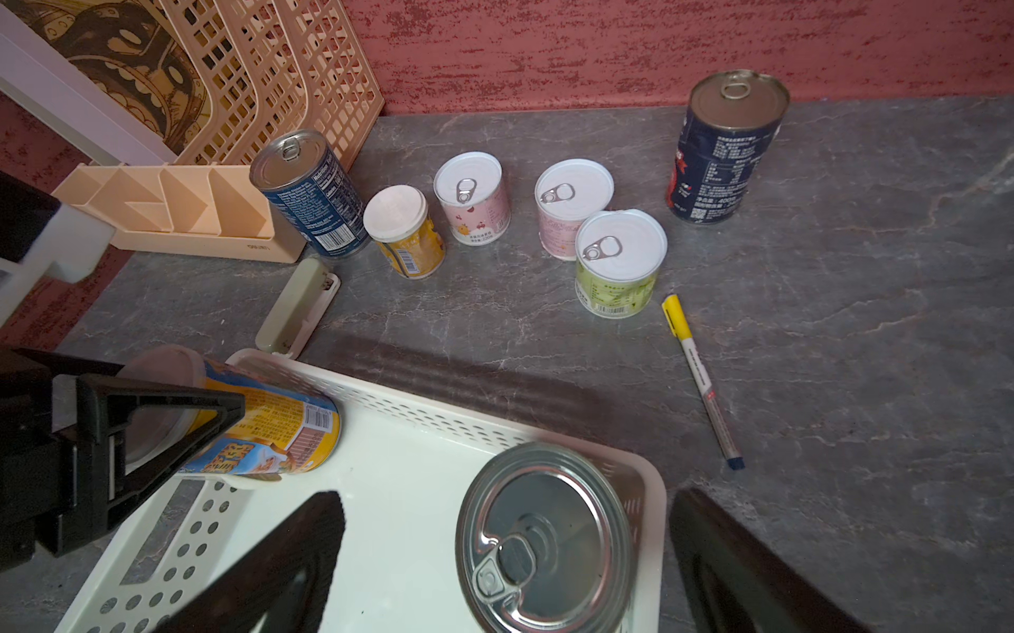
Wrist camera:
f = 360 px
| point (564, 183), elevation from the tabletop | 6.0 cm |
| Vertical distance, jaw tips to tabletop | 20.7 cm |
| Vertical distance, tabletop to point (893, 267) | 0.0 cm |
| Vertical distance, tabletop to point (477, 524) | 11.0 cm |
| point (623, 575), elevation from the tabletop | 11.1 cm |
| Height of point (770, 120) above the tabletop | 10.4 cm |
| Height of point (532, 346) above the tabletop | 0.0 cm |
